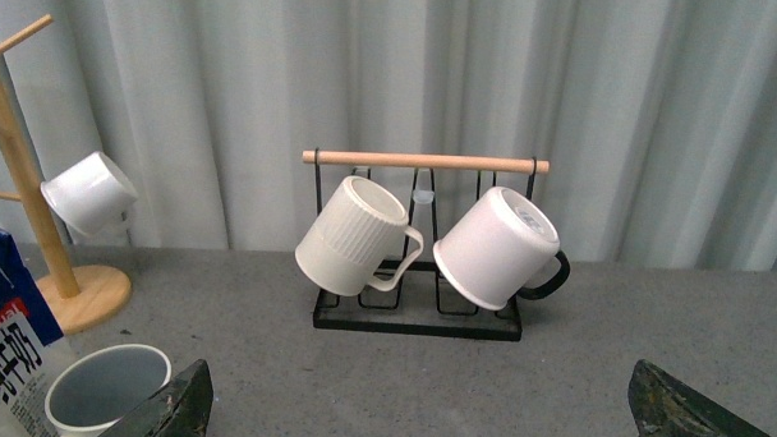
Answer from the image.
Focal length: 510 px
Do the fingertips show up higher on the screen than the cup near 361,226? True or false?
False.
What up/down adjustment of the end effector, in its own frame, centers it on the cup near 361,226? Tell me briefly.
Move the gripper 141 millimeters down.
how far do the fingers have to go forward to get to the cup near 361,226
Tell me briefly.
Roughly 348 millimeters.
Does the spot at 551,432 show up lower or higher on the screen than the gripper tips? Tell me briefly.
In the frame, the spot at 551,432 appears lower than the gripper tips.
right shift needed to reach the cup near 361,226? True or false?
false
